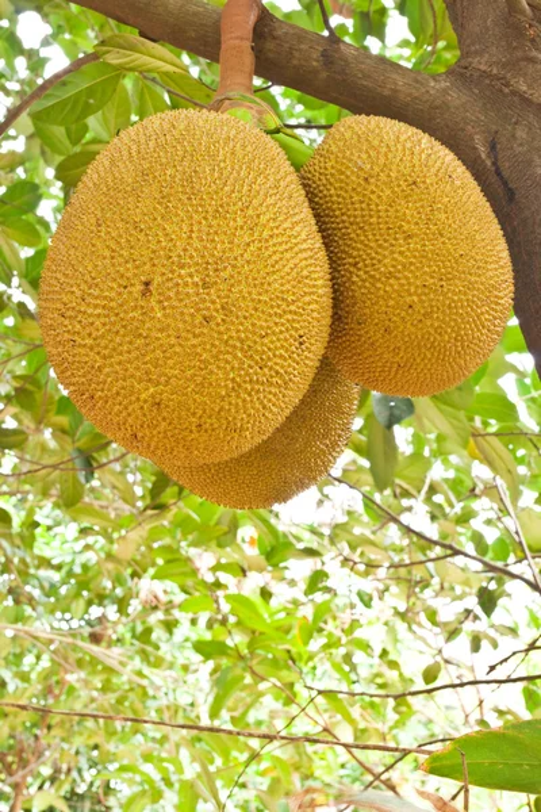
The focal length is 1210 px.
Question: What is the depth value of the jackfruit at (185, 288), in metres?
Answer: 1.11 m from the camera.

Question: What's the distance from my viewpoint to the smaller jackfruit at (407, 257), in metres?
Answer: 1.25 m or so.

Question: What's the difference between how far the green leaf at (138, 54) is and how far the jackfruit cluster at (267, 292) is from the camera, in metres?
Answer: by 0.21 m

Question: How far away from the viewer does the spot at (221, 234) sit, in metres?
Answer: 1.14 m, roughly.

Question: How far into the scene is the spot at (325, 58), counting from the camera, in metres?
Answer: Roughly 1.31 m.

